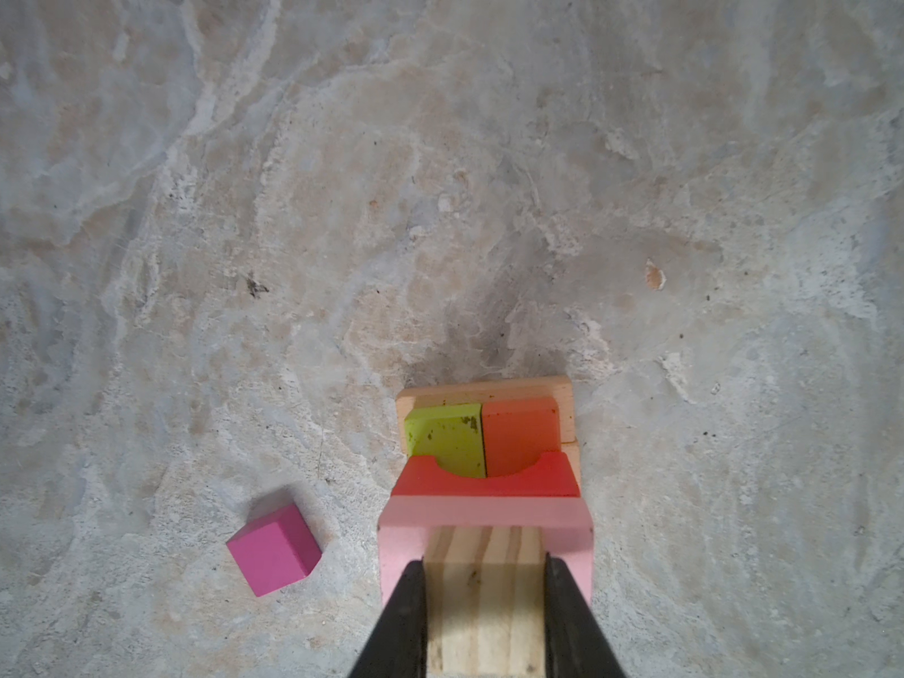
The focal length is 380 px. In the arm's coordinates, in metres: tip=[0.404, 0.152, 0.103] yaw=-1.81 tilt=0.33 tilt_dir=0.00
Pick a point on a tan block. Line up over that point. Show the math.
Tan block: pixel (480, 622)
Where the gripper would land: (483, 583)
Gap right in the image ≈ 0.001 m
Gap up in the image ≈ -0.007 m
Image right, in the arm's axes = (cos(yaw), sin(yaw)) = (cos(-1.81), sin(-1.81)) = (-0.237, -0.972)
Image up, in the arm's axes = (-sin(yaw), cos(yaw)) = (0.972, -0.237)
Move = gap right × image right + gap up × image up = 0.001 × (-0.237, -0.972) + (-0.007) × (0.972, -0.237) = (-0.007, 0.001) m
New position = tip + move = (0.404, 0.152) + (-0.007, 0.001) = (0.397, 0.153) m
Distance to move = √((-0.007)² + 0.001²) = 0.007 m
Lined up before moving (within 0.02 m)? 0.007 < 0.02, so yes
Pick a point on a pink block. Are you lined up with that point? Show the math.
Pink block: pixel (480, 516)
Where the gripper would land: (483, 583)
Gap right in the image ≈ -0.002 m
Gap up in the image ≈ 0.008 m
Image right, in the arm's axes = (cos(yaw), sin(yaw)) = (cos(-1.81), sin(-1.81)) = (-0.237, -0.972)
Image up, in the arm's axes = (-sin(yaw), cos(yaw)) = (0.972, -0.237)
Move = gap right × image right + gap up × image up = -0.002 × (-0.237, -0.972) + 0.008 × (0.972, -0.237) = (0.008, 0.000) m
New position = tip + move = (0.404, 0.152) + (0.008, 0.000) = (0.412, 0.152) m
Distance to move = √(0.008² + 0.000²) = 0.008 m
Lined up (within 0.02 m)? 0.008 < 0.02, so yes
